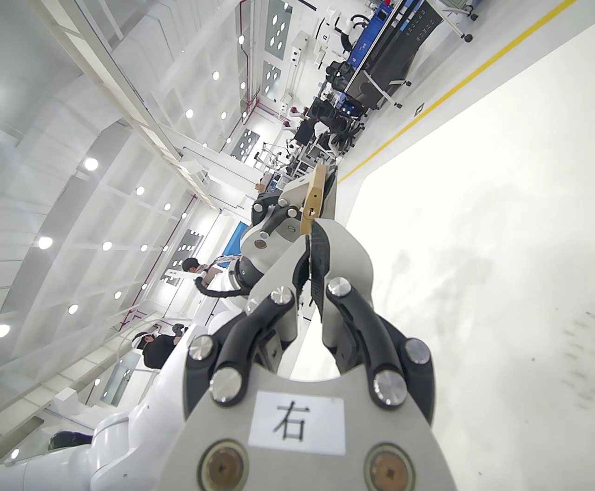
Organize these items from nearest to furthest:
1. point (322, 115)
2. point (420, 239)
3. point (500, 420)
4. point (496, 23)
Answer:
point (500, 420)
point (420, 239)
point (496, 23)
point (322, 115)

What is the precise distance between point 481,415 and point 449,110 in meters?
2.14

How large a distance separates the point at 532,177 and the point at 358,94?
4.25m

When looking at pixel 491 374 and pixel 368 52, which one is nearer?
pixel 491 374

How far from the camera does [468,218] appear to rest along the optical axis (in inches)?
9.97

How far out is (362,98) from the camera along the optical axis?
12.284 feet

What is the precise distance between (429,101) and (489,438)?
2.63 meters

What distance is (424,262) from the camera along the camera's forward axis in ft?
0.95

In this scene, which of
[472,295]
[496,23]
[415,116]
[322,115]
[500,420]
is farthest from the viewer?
[322,115]

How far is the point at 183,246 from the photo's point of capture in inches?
245.98

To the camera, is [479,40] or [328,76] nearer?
[479,40]

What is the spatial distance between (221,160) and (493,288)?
5783mm

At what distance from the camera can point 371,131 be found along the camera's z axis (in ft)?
11.76

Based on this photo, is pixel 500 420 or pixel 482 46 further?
pixel 482 46

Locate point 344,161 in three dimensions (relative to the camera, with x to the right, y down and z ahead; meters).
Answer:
(0.921, -1.429, 4.471)

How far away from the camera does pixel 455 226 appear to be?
26.6 cm

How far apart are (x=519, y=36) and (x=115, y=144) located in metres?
4.83

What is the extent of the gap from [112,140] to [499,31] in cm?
480.3

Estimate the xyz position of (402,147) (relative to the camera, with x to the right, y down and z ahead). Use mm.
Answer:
(1061, -872, 2248)

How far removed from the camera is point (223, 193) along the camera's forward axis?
652.7 centimetres

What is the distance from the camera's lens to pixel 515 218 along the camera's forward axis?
200 millimetres

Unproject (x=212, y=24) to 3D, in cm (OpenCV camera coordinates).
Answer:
(-159.3, -379.5, 380.5)

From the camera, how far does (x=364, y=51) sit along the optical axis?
8.023 ft
